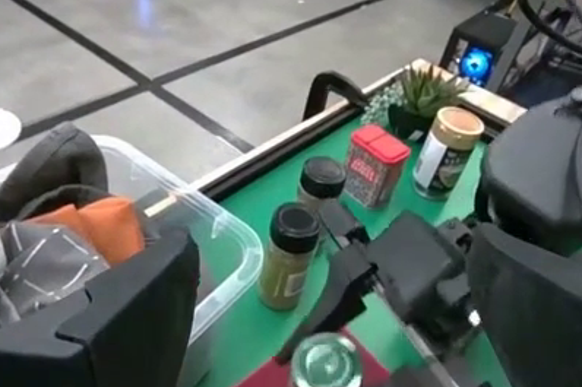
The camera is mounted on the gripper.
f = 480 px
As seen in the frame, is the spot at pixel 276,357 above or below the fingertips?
Below.
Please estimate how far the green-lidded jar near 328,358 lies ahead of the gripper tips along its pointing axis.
14.6 centimetres.
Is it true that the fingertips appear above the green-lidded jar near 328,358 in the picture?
Yes.
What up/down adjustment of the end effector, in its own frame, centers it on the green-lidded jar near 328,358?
Down 16.2 centimetres.
